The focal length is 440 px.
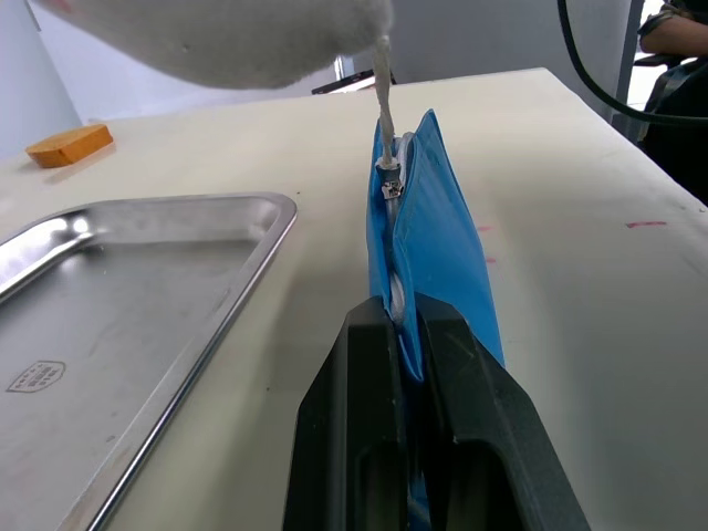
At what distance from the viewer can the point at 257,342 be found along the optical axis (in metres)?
0.200

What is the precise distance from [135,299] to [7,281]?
4.49 inches

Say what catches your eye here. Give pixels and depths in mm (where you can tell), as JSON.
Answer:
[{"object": "counter", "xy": [575, 199], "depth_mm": 266}, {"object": "whitish cord", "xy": [382, 83]}, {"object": "blue surgical instrument pack", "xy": [437, 237]}, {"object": "metal tray", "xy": [134, 278], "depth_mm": 280}]

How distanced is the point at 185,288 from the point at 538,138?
0.303 meters

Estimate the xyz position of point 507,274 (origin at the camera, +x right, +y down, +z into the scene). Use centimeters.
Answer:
(7.4, 0.5, 21.1)

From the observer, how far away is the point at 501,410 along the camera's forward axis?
0.204ft

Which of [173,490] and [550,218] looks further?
[550,218]

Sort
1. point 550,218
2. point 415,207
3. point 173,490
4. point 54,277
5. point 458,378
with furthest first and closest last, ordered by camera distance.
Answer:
point 54,277
point 550,218
point 173,490
point 415,207
point 458,378

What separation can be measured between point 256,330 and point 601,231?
0.617 feet

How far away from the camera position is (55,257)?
0.323 m

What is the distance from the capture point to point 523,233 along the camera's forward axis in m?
0.241

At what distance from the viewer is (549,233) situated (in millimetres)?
237

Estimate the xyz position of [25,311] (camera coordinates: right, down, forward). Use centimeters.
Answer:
(-20.9, 2.9, 27.1)

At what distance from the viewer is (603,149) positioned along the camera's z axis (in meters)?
0.325

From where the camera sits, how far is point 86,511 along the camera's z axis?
125 mm

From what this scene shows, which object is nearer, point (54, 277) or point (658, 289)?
point (658, 289)

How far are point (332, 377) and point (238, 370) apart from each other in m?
0.130

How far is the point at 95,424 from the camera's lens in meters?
0.177
